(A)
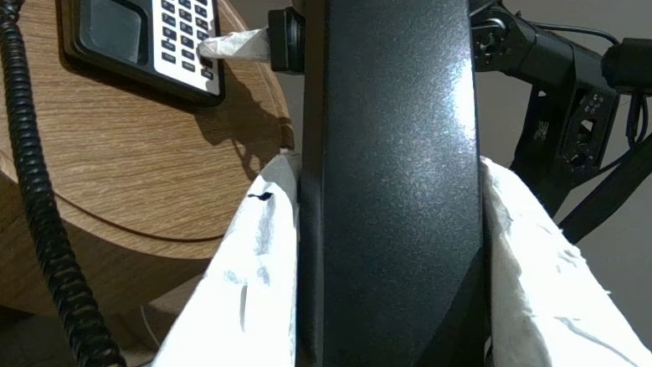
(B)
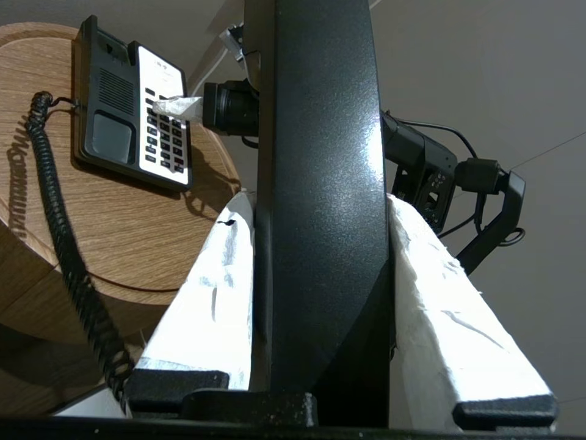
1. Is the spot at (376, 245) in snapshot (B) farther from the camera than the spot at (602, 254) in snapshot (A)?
no
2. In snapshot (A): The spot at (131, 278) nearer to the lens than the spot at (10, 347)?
yes
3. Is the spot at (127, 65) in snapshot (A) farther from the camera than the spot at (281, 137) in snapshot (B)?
yes
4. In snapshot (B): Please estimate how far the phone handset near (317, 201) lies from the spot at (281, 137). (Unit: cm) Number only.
2.0
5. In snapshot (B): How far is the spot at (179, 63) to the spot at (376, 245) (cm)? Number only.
83.5
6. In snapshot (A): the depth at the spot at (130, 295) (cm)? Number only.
45.1
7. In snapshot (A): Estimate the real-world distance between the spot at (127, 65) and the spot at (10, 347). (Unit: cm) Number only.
66.8
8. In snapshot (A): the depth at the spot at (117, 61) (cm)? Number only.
44.9
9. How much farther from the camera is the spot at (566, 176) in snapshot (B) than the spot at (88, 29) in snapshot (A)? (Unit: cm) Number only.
32.9
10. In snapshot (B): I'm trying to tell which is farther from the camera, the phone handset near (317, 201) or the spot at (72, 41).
spot at (72, 41)
